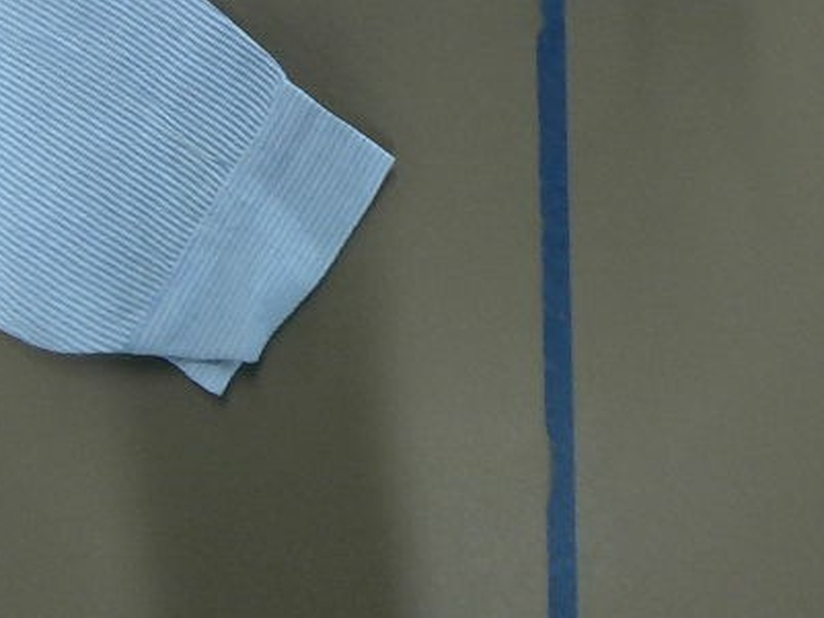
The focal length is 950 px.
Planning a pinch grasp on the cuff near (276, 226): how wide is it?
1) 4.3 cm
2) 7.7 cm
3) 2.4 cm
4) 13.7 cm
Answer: 1) 4.3 cm
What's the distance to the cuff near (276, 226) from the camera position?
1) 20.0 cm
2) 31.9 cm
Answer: 2) 31.9 cm
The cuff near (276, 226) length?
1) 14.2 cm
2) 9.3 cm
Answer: 2) 9.3 cm
